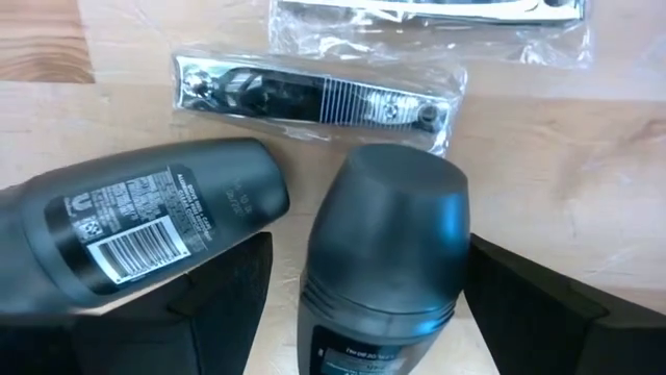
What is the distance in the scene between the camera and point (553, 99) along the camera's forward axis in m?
0.10

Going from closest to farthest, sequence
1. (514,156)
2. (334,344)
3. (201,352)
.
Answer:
(201,352) < (334,344) < (514,156)

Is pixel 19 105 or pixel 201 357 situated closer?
pixel 201 357

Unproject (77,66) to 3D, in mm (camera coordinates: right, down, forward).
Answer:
(-84, -40, 110)

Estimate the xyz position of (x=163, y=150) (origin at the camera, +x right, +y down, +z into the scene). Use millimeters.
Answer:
(-51, -11, 101)

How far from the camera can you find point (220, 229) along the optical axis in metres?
0.10

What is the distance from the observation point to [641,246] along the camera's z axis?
11.8 cm

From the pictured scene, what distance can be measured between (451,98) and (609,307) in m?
0.07

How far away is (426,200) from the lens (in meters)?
0.08

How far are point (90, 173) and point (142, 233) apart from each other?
2.3cm

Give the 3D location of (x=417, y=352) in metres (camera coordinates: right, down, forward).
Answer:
(0.023, 0.044, 0.090)

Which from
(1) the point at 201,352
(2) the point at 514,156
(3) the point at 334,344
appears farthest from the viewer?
(2) the point at 514,156

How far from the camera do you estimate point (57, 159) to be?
0.401 feet

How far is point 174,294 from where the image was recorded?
0.07 metres

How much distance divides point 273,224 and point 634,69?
0.12 meters

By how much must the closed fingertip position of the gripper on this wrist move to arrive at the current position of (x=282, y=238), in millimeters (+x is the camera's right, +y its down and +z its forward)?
(-29, 0, 18)

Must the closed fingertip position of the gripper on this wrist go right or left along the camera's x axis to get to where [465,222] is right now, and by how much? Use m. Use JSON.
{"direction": "right", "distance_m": 0.024}

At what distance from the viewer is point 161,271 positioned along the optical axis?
10.2 cm

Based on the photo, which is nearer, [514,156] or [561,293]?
[561,293]

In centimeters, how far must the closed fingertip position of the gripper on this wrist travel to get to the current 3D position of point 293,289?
4.3

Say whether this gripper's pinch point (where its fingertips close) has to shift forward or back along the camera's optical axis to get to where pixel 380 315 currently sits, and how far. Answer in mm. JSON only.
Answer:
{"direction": "back", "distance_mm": 27}

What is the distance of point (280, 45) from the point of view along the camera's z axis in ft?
0.33

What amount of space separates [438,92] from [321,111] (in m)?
0.04

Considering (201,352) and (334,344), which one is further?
(334,344)

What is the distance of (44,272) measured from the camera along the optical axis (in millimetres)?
92

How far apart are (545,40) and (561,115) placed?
0.078 feet

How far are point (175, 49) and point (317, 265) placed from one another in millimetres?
80
